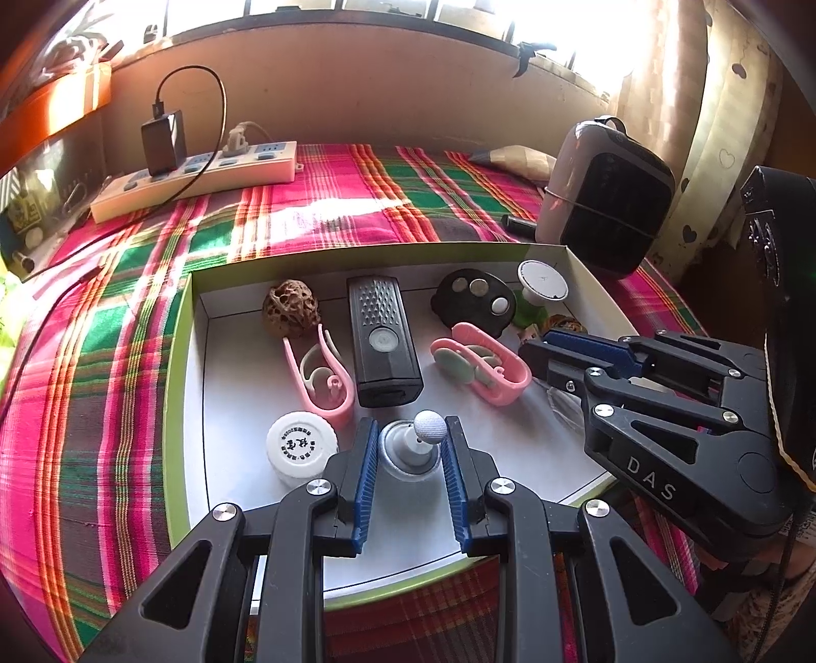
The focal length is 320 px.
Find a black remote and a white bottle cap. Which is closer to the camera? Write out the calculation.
Black remote: at (386, 366), depth ≈ 12.8 cm
White bottle cap: at (301, 440), depth ≈ 10.5 cm
Compare the depths: 10.5 < 12.8
Answer: white bottle cap
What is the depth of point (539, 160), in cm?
36.1
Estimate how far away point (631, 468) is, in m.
0.07
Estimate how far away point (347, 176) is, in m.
0.30
